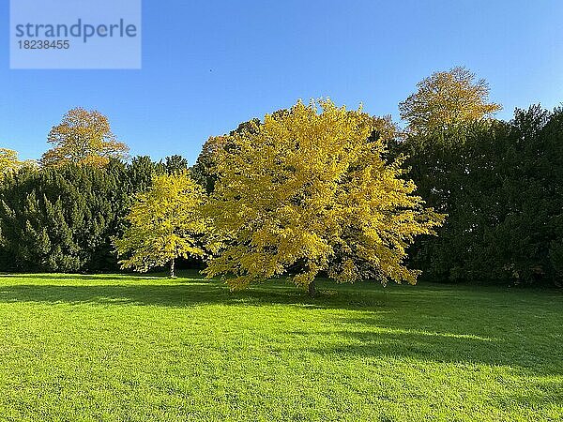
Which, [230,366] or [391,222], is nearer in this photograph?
[230,366]

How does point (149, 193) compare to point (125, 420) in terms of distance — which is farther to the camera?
point (149, 193)

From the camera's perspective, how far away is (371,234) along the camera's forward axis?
10.2 metres

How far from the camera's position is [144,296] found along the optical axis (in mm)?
12477

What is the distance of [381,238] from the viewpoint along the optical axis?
37.7ft

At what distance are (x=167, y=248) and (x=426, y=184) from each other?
36.7 feet

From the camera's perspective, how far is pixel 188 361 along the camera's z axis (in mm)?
5617

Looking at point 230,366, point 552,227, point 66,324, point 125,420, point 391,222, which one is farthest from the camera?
point 552,227

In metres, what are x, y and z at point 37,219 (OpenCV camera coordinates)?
(-12.76, 0.47, 23.19)

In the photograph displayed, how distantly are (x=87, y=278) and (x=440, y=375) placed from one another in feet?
56.6

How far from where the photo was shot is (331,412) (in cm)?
405

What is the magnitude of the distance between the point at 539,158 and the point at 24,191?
83.2 ft

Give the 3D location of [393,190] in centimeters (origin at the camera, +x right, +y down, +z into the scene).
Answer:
(281, -51, 1113)

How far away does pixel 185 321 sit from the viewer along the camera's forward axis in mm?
8477

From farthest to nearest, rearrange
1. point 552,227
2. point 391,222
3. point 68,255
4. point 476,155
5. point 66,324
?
point 68,255
point 476,155
point 552,227
point 391,222
point 66,324

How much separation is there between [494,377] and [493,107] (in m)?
23.3

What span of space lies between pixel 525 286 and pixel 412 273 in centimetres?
784

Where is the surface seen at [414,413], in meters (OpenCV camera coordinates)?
(1.21, 1.84, 4.04)

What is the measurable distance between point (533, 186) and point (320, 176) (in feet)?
31.2

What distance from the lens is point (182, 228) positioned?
18859 mm

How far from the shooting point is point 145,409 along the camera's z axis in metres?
4.10

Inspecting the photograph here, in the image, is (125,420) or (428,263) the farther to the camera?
(428,263)

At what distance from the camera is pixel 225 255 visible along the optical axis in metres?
11.5
